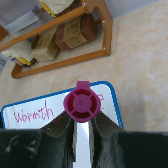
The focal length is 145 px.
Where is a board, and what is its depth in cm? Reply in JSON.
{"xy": [32, 117], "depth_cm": 32.4}
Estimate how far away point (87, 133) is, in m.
0.267
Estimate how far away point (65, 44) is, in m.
0.543
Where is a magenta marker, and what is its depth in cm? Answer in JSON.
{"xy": [82, 101], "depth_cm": 7.3}
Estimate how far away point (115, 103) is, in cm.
24.4
